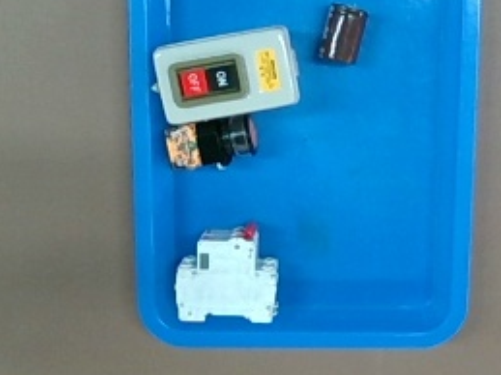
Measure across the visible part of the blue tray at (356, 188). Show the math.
Real size ≈ 26.1 cm
Edges: (134, 134), (474, 134)
Size in the image = 474 - 134 = 340 px
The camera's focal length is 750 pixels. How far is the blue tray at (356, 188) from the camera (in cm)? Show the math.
Distance from the camera = focal length * real size / size in the image = 750 * 26.1 / 340 = 57.6 cm
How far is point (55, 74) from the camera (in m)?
0.59
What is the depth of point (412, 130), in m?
0.61
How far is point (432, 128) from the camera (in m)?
0.61
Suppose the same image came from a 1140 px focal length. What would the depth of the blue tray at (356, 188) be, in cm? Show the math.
Distance from the camera = focal length * real size / size in the image = 1140 * 26.1 / 340 = 87.5 cm
